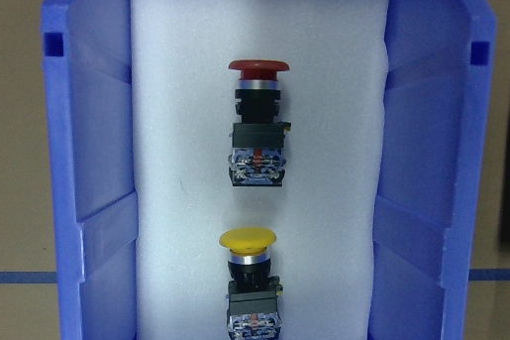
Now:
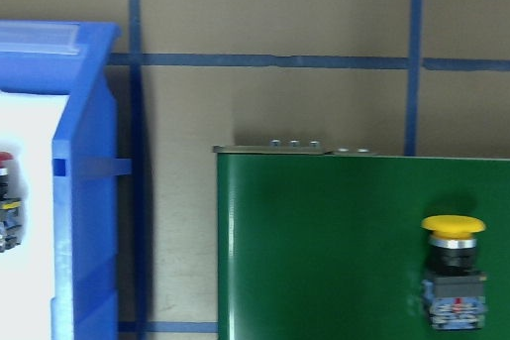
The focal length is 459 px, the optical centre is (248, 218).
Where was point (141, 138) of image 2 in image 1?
hidden
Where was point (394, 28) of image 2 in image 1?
out of view
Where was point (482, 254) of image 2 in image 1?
out of view
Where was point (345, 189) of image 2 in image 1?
out of view
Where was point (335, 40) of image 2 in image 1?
out of view
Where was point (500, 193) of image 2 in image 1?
out of view
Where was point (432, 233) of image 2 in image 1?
out of view
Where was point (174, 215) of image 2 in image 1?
hidden
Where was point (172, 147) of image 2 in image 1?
hidden
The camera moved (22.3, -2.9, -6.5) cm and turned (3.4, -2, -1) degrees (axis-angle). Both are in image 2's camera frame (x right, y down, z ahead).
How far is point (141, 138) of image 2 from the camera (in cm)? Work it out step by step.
In image 1: hidden, so can't triangulate
Estimated depth ≈ 40.6 cm
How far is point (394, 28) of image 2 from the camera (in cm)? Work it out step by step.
In image 1: out of view, so can't triangulate
Estimated depth ≈ 39.2 cm
